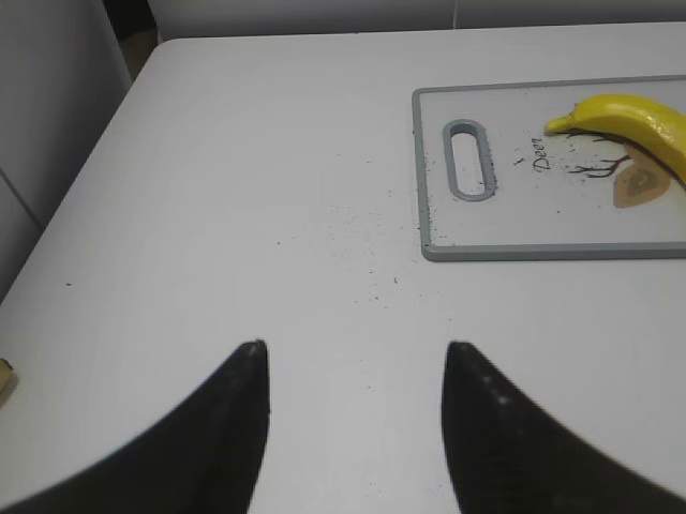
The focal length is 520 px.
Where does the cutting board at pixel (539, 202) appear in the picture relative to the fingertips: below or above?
above
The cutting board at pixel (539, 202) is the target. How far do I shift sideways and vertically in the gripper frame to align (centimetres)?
right by 16, down by 5
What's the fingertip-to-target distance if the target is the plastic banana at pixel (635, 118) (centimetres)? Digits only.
44
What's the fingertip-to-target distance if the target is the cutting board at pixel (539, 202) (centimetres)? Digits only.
36
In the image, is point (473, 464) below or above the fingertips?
below
